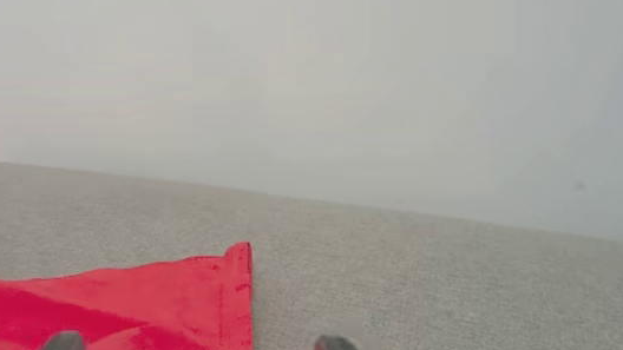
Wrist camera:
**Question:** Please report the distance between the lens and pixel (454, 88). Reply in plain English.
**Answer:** From where the picture was taken, pixel (454, 88) is about 63.3 cm away.

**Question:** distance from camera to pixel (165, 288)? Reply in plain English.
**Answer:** As far as I can tell, pixel (165, 288) is 33.3 cm from the camera.

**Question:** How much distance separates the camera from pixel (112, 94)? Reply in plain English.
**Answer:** The depth at pixel (112, 94) is 72.4 cm.

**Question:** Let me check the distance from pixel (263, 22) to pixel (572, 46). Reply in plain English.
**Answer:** Pixel (263, 22) and pixel (572, 46) sit about 29.0 cm from each other.

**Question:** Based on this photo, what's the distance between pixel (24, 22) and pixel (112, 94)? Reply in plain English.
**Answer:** The distance separating pixel (24, 22) and pixel (112, 94) is roughly 14.5 cm.

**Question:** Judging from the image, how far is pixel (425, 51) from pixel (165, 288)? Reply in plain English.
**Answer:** Between pixel (425, 51) and pixel (165, 288), the distance is 39.6 cm.

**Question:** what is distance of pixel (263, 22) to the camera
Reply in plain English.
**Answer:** The z-distance from the camera to pixel (263, 22) is 64.7 cm.

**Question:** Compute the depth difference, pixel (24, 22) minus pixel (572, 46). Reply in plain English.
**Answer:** Compared with pixel (572, 46), pixel (24, 22) is farther from the lens by 11.6 cm.

